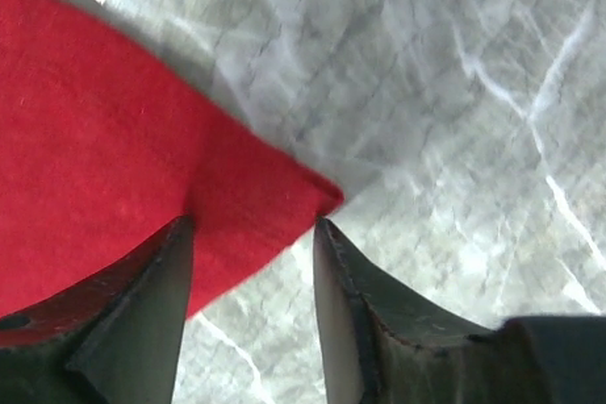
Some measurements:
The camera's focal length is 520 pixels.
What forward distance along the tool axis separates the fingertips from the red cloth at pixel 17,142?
roughly 1.1 centimeters
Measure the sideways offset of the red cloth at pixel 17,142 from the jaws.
left 6.2 centimeters
